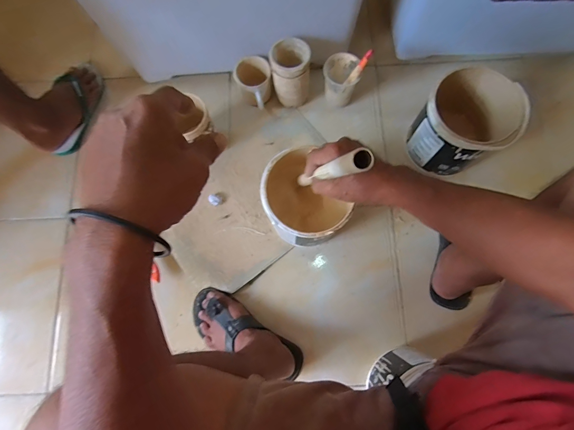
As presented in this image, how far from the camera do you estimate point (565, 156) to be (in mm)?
859

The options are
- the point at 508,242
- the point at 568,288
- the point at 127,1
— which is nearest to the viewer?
the point at 568,288

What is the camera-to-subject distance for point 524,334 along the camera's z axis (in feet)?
1.254

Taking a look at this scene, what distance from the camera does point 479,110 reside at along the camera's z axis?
746 mm

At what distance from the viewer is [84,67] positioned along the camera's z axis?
900 millimetres

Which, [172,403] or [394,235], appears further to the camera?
[394,235]

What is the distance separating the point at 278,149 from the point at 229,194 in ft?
0.555

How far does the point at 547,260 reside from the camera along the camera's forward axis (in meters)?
0.324

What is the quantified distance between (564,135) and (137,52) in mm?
1105

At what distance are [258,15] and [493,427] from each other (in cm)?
83.8

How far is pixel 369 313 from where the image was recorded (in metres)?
0.733

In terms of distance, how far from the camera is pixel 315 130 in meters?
0.832

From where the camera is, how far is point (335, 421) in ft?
1.107

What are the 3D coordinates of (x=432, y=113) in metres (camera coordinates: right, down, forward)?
(0.295, -0.208, 0.652)

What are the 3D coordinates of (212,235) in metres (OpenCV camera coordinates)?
(-0.179, 0.050, 0.770)

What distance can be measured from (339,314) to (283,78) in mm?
560

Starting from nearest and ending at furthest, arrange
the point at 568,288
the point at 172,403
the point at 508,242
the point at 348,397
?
the point at 172,403, the point at 568,288, the point at 508,242, the point at 348,397

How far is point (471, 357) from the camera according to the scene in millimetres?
427

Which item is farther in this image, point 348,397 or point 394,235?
point 394,235

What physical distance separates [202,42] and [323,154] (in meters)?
0.542

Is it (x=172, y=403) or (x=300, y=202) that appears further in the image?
(x=300, y=202)

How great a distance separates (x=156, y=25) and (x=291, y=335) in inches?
29.62

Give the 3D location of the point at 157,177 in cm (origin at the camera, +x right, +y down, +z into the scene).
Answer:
(-8.6, -2.5, 21.2)
